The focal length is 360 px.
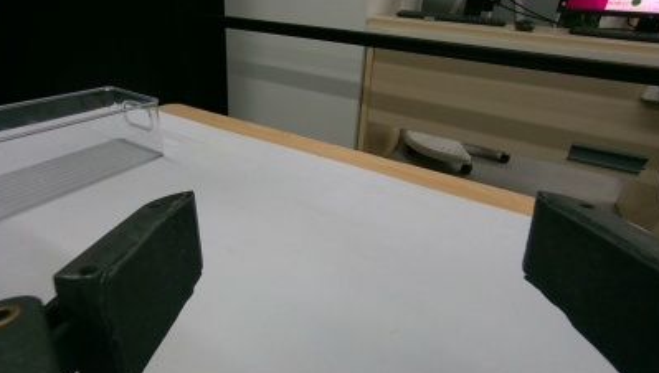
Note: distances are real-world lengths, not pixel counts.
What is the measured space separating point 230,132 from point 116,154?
0.575ft

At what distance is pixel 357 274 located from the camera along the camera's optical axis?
0.29m

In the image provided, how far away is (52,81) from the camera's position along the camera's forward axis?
41.65 inches

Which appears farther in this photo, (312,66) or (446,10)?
(446,10)

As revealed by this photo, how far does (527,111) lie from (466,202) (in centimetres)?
107.5

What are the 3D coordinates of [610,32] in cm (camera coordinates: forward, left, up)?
(126.0, -99.8, 54.9)

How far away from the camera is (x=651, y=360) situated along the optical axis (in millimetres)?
64

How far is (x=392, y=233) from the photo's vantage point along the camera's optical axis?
0.35 meters

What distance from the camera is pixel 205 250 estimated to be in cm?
31.0

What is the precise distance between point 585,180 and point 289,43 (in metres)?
1.69

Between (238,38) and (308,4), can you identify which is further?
(238,38)

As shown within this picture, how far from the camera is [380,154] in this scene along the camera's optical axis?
1.92 m

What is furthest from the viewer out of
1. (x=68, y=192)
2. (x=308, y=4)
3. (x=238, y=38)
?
(x=238, y=38)

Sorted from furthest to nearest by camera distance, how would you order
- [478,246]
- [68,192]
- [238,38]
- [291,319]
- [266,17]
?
[238,38], [266,17], [68,192], [478,246], [291,319]

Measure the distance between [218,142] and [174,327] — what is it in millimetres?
329

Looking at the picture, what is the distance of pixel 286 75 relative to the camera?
1.67 meters

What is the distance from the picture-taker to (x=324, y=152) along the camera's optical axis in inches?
22.04

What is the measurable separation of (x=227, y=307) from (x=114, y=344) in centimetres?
20.7

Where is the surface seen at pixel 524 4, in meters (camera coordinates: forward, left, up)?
(1.736, -0.955, 0.895)

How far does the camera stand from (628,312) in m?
0.07

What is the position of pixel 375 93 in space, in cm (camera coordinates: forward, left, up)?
(153.5, -19.8, 40.0)

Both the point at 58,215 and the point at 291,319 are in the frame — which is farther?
the point at 58,215

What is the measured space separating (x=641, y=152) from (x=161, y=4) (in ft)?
5.74
